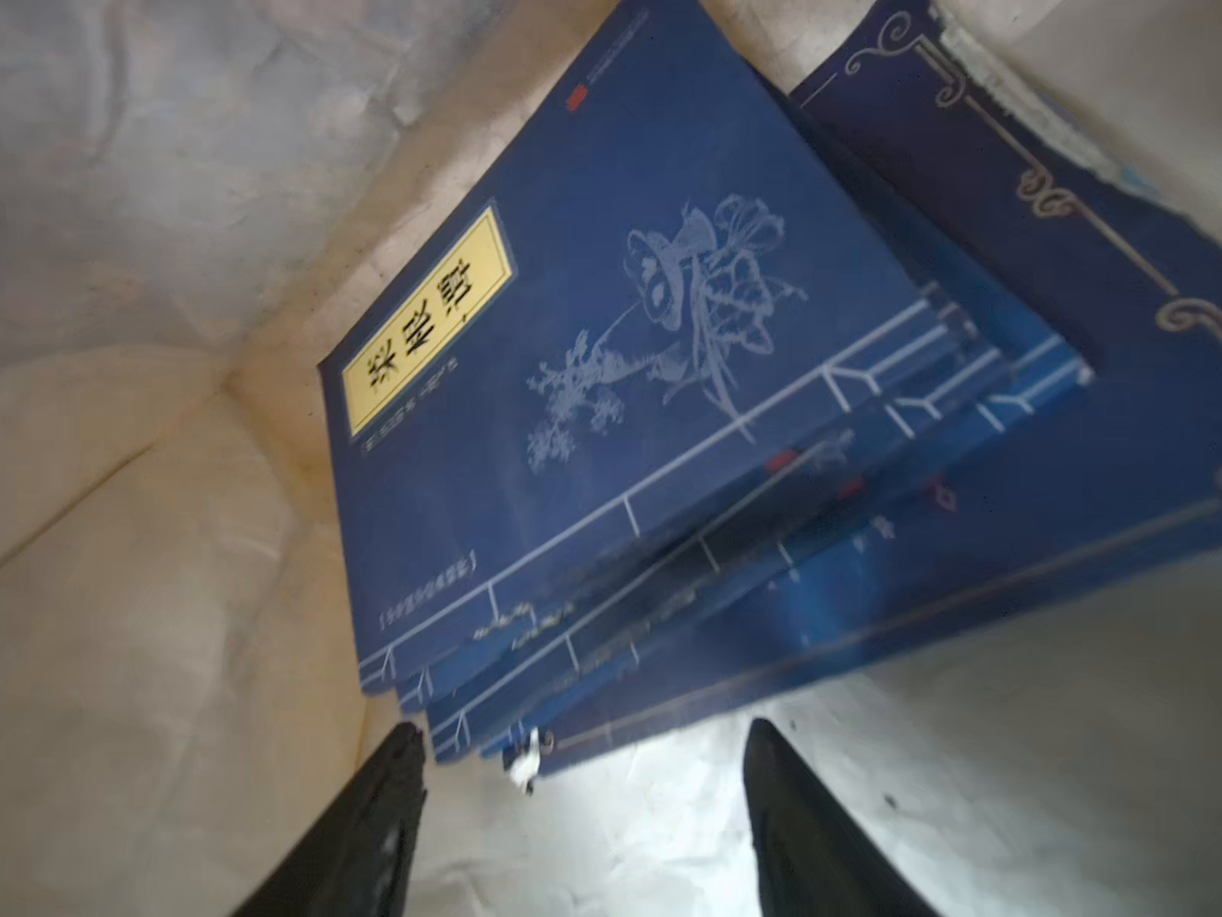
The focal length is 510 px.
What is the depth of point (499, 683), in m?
0.160
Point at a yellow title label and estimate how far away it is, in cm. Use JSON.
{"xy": [473, 272], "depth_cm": 17.2}
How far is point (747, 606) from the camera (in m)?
0.144
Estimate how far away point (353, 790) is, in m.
0.076
